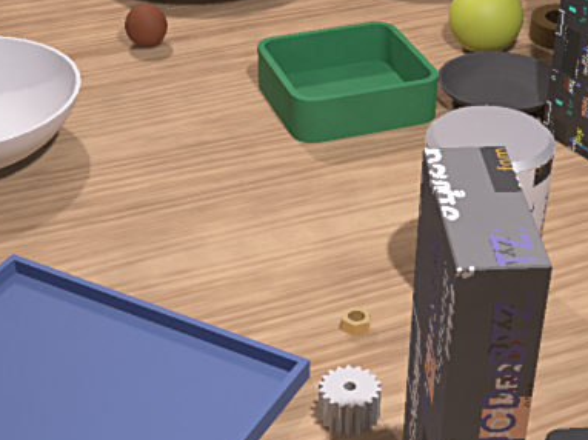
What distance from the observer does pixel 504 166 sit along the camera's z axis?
0.498 m

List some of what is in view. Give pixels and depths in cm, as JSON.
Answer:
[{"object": "ball", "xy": [145, 25], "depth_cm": 99.2}, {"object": "nut", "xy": [356, 320], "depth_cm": 70.5}, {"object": "box", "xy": [474, 340], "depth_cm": 45.8}]

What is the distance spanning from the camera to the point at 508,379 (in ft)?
1.543

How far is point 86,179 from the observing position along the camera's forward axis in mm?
841

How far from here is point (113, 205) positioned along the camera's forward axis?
0.812m

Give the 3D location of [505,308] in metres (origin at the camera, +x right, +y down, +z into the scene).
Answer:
(0.081, 0.034, 0.450)

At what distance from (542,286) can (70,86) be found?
525 mm

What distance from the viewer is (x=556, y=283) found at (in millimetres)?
736

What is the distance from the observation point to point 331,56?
97.2cm

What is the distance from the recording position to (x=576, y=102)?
0.850 m

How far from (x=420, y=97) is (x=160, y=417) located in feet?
1.202

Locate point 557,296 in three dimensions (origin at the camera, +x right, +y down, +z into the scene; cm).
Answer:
(16.4, 4.7, 72.5)

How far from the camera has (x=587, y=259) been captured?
0.757m
